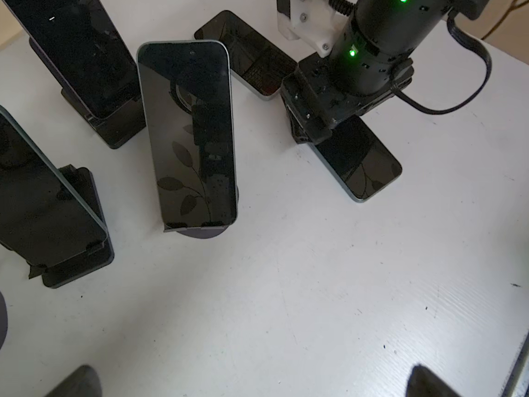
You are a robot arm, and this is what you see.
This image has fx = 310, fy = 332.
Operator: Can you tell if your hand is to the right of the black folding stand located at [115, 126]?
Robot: Yes.
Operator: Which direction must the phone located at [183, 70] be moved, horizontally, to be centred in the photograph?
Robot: Right.
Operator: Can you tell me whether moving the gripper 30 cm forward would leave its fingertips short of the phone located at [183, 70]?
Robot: No.
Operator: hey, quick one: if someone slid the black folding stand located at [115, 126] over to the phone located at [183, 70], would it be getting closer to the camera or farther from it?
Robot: Closer.
